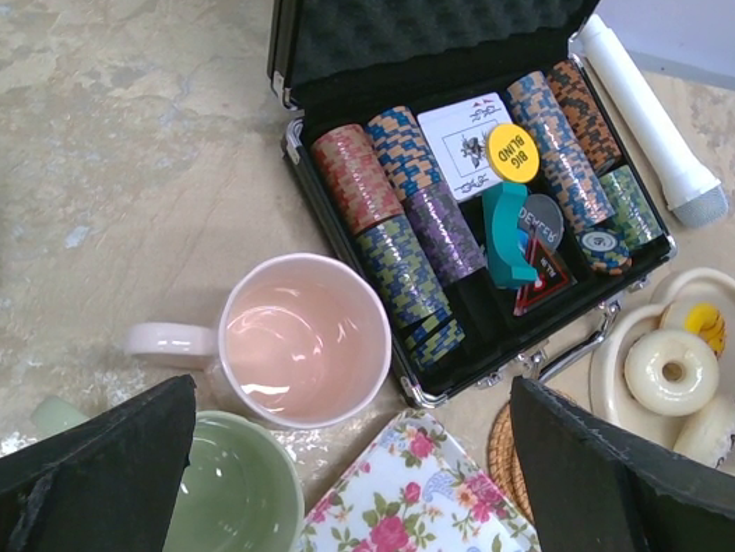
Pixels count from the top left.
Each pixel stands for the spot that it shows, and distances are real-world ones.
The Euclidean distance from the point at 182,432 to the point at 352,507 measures 23 centimetres.
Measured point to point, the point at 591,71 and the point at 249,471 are 50 centimetres apart.
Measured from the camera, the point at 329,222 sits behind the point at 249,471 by 6 centimetres.
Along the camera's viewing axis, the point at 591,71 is 55 centimetres out.
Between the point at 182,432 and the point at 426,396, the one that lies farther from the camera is the point at 426,396.
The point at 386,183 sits 36 centimetres from the camera.
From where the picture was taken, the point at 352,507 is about 34 centimetres away.
